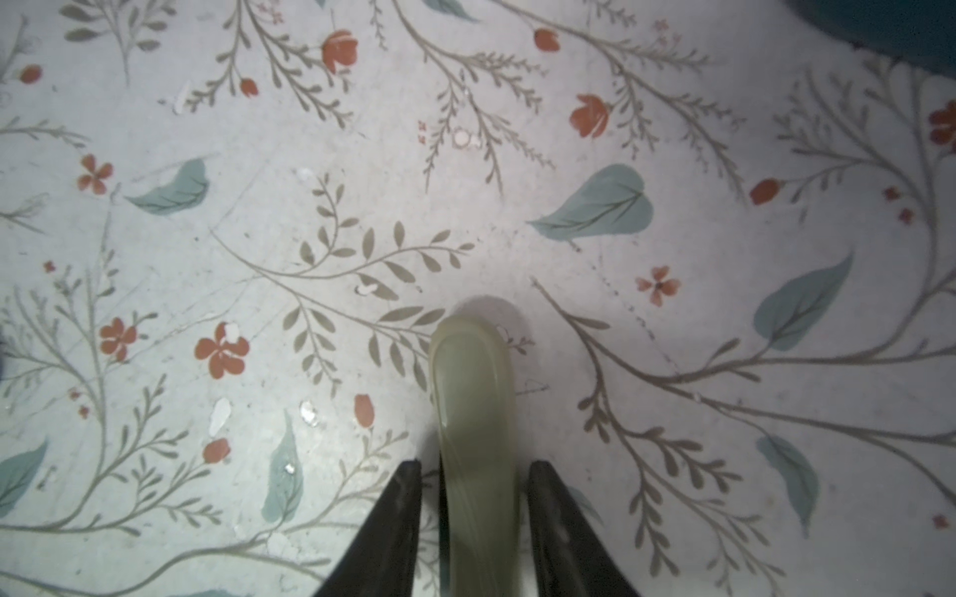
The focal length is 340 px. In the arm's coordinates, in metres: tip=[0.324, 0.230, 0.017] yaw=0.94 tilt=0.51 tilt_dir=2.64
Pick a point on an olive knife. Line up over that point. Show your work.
Olive knife: pixel (473, 393)
Going straight down, the gripper lands at: (475, 482)
Gap right in the picture: about -0.001 m
Gap up in the picture: about 0.023 m
Picture right, in the arm's axes = (cos(yaw), sin(yaw)) = (cos(0.94), sin(0.94)) = (0.590, 0.808)
Picture up, in the arm's axes = (-sin(yaw), cos(yaw)) = (-0.808, 0.590)
Move = gap right * picture right + gap up * picture up = -0.001 * (0.590, 0.808) + 0.023 * (-0.808, 0.590) = (-0.019, 0.013) m
Goal = tip + move = (0.324, 0.230) + (-0.019, 0.013) = (0.305, 0.243) m
Length of the move = sqrt((-0.019)^2 + 0.013^2) = 0.023 m
Lined up before the move (within 0.02 m)? 0.023 >= 0.02, so no
